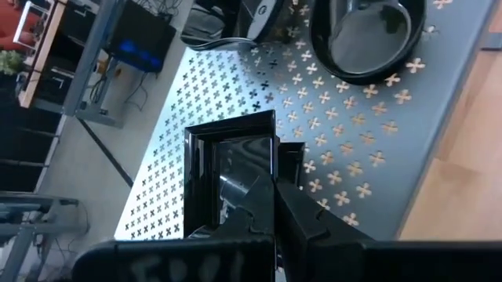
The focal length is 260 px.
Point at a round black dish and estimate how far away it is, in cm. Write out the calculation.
Location: (365, 30)
Edge pixels: (311, 42), (417, 42)
Apparent span = 417 - 311 = 106 px
True span: about 5.0 cm
Depth = focal length * true span / apparent span = 260 * 5.0 / 106 = 12.3 cm
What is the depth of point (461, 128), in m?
0.229
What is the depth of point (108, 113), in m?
2.619
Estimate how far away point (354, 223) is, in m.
0.120
